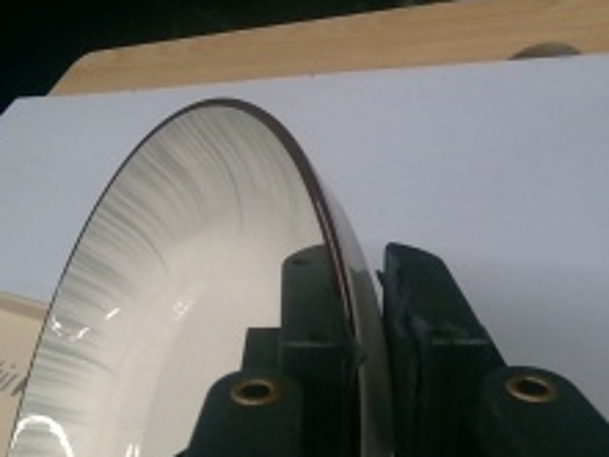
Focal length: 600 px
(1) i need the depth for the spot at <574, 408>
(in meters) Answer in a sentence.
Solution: In this image, the depth of the spot at <574, 408> is roughly 0.065 meters.
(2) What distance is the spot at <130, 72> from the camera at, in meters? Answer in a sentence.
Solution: The estimated depth of the spot at <130, 72> from the camera is 0.613 meters.
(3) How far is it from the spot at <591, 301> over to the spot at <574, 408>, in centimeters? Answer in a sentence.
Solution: The 3D distance between the spot at <591, 301> and the spot at <574, 408> comes to 20.1 centimeters.
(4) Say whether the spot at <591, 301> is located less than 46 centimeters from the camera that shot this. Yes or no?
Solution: yes
